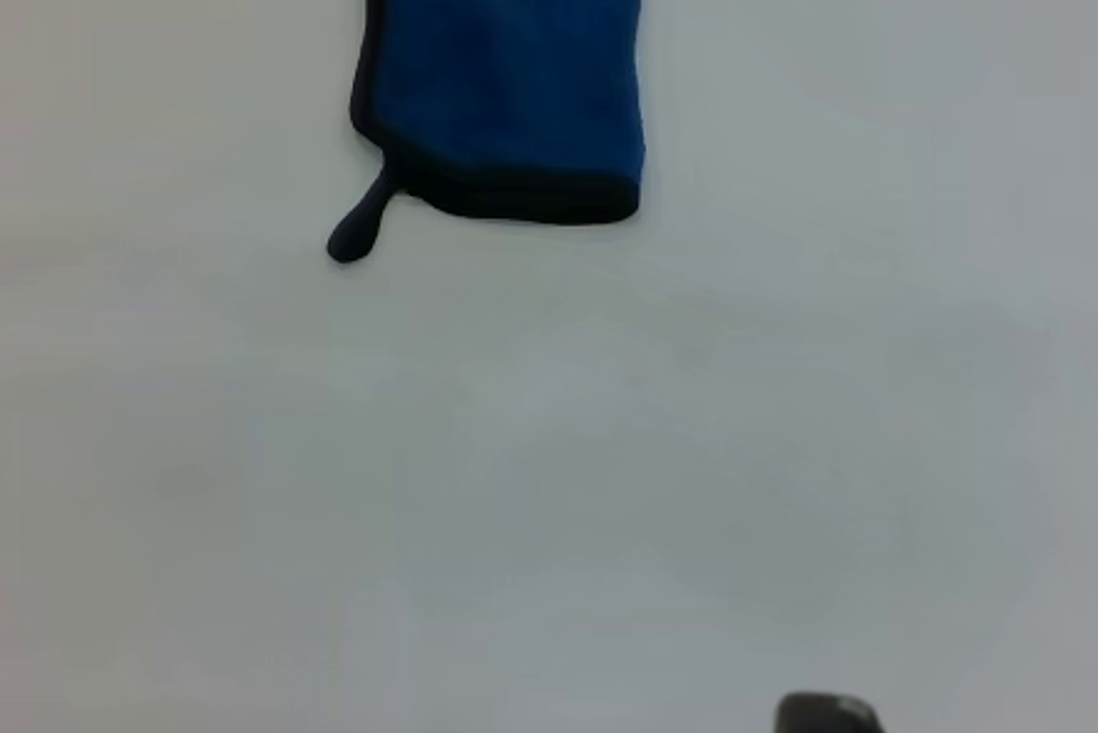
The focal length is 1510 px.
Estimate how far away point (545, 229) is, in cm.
56.4
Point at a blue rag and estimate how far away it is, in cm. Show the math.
Location: (505, 83)
Opposite edges: (350, 106), (638, 114)
Size in the image = sqrt((638 - 350)^2 + (114 - 106)^2) = 288 px
Real size ≈ 11.1 cm
Distance from the camera = focal length * real size / size in the image = 1510 * 11.1 / 288 = 58.2 cm
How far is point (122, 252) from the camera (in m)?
0.56
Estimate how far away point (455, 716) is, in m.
0.48
